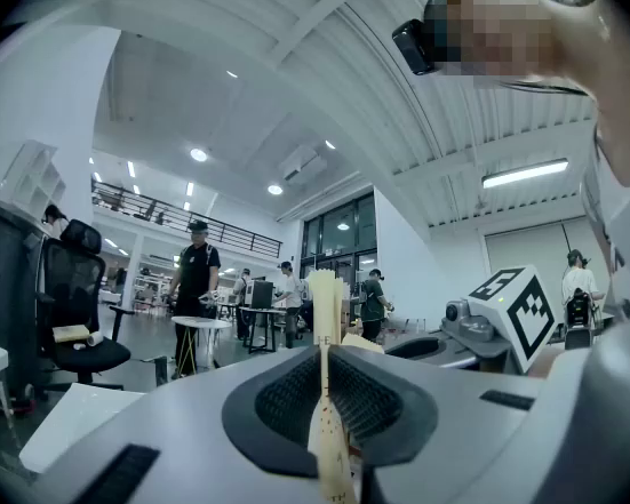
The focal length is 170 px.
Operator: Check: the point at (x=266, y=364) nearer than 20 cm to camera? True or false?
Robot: true
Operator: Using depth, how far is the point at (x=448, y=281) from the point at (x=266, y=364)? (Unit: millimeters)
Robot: approx. 3593 mm
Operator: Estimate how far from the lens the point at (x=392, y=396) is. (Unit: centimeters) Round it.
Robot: approx. 5 cm
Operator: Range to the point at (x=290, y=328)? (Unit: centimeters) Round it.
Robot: approx. 249 cm
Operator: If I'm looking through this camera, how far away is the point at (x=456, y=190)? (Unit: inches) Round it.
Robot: approx. 72 in
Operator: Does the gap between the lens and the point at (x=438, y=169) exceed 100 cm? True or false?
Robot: true
